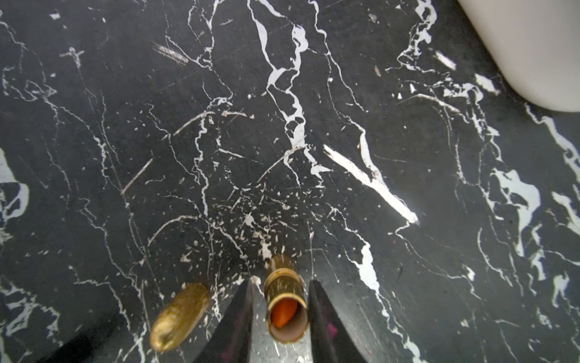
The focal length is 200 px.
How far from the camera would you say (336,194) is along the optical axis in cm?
13.9

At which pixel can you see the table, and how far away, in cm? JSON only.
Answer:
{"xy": [314, 94], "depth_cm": 14.7}

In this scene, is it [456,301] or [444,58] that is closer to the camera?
[456,301]

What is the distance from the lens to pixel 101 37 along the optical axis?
0.143 m

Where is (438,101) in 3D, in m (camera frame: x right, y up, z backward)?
(0.116, 0.053, -0.151)

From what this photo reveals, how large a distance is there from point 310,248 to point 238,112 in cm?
10.0

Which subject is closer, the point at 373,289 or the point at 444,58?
the point at 373,289

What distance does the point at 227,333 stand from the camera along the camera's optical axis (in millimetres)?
64

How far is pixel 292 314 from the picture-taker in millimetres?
85

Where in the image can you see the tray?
[533,47]

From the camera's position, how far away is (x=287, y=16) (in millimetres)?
153

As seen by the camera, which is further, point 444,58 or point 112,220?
point 444,58

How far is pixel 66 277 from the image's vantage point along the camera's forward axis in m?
0.124

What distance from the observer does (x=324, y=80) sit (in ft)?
0.487

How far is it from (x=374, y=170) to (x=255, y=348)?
0.120 m

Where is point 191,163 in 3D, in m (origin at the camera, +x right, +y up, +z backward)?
(-0.062, 0.009, -0.136)

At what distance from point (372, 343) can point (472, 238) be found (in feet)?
0.315

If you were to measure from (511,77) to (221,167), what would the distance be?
0.215 m

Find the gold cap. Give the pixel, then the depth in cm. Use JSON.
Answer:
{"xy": [178, 318], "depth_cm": 9.9}

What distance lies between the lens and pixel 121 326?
123mm
